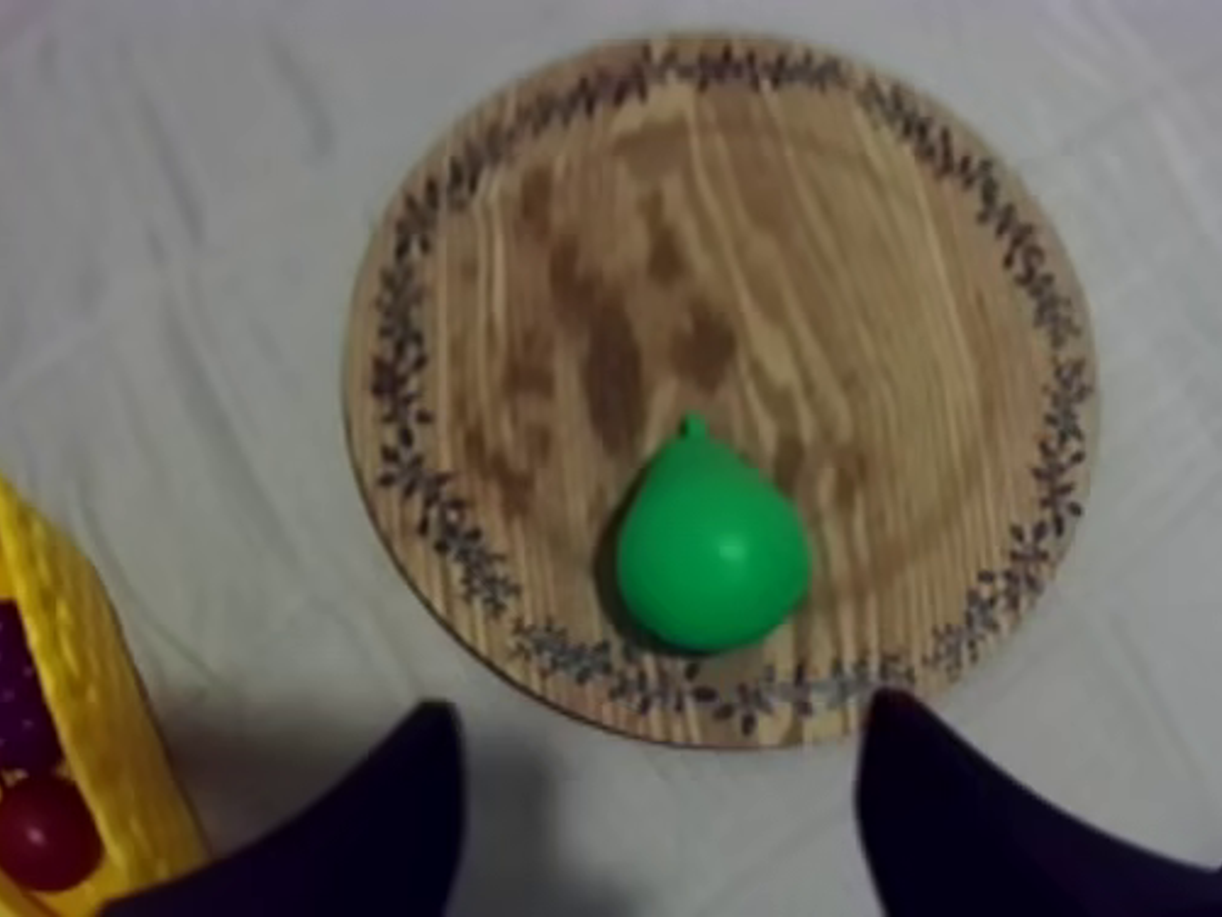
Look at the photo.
**Question:** Can you tell how far the basket near (69, 659) is from the camera? In millimeters, please. No need to be exact. Reply in plain English.
**Answer:** 262 mm from the camera.

**Question:** the pear near (708, 549) how wide
In millimeters, please. No need to be exact. Reply in plain English.
**Answer:** About 73 mm.

**Question:** What's the depth of the pear near (708, 549) in this frame? In millimeters, please. No need to be exact. Reply in plain English.
**Answer:** About 326 mm.

**Question:** How far is the small red fruit near (42, 832) from me, looking through this camera? In millimeters, please. No need to be exact. Reply in plain English.
**Answer:** It's 308 mm away.

**Question:** What distance is the board near (847, 271) from the camera at? In millimeters, please. No need to be exact. Reply in plain English.
**Answer:** The camera is 402 mm from the board near (847, 271).

